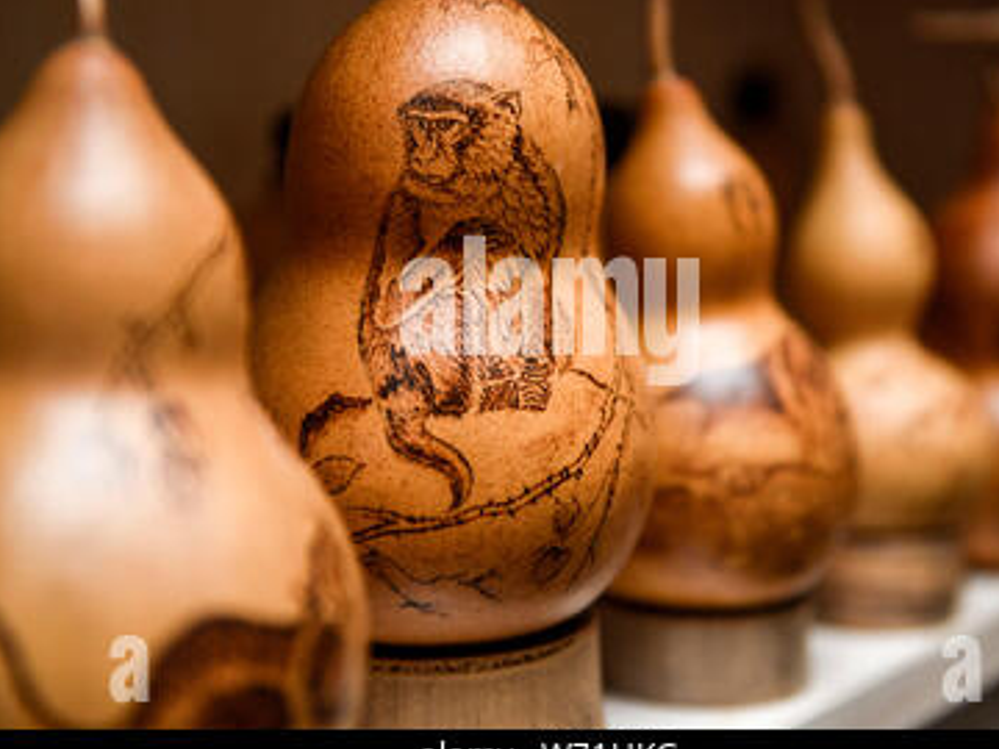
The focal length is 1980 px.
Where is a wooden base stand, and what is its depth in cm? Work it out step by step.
Pixel: (492, 683)
Opposite edges: (367, 694), (600, 675)
Span in the image = sqrt((600 - 367)^2 + (694 - 675)^2) = 234 px
Actual span: about 5.6 cm
Depth = focal length * actual span / span in the image = 1980 * 5.6 / 234 = 47.4 cm
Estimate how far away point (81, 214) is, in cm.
39.7
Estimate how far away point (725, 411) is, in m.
0.553
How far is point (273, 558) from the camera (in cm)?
39.9
